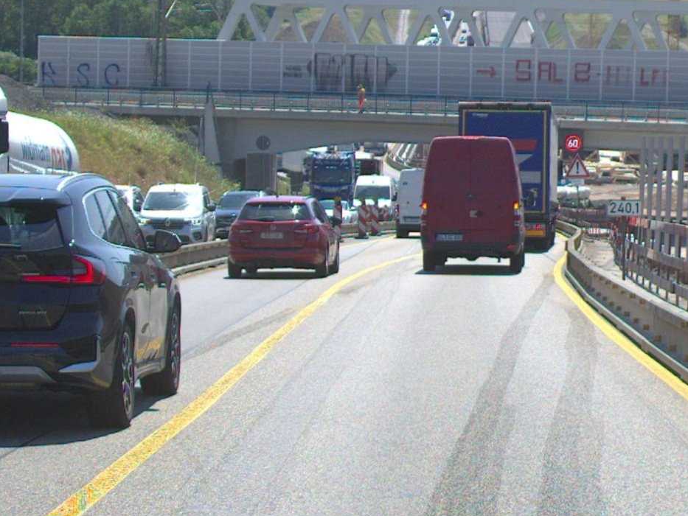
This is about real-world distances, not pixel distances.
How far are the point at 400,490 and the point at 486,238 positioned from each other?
35072 mm

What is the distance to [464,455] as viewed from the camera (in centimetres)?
1492

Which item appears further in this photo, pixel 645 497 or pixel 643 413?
pixel 643 413

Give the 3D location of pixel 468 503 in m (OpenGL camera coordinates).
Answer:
(0.62, -1.22, -12.63)

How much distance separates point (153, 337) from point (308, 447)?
1.59 metres

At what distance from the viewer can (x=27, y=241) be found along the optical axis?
588 inches

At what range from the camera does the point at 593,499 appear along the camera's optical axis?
42.0 ft

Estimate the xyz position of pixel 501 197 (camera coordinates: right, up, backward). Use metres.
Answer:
(3.01, 1.14, -48.20)

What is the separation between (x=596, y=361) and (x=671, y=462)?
8.83 meters

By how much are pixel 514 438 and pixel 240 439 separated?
173cm

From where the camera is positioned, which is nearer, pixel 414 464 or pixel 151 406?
pixel 414 464

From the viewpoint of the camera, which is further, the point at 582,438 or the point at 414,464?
the point at 582,438

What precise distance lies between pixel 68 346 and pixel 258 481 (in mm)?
1906

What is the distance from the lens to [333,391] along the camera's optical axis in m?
19.6

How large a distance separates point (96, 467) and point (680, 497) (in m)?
3.32

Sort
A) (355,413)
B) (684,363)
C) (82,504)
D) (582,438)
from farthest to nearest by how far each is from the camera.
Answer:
(684,363)
(355,413)
(582,438)
(82,504)

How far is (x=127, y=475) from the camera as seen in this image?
1369cm

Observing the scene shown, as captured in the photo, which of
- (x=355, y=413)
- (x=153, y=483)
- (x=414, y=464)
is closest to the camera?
(x=153, y=483)

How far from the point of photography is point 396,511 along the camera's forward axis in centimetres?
1227

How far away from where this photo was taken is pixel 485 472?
45.8ft

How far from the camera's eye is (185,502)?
12.5m

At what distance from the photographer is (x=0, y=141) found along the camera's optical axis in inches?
2086

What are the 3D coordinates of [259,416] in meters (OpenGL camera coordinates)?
(-0.58, -1.08, -17.42)
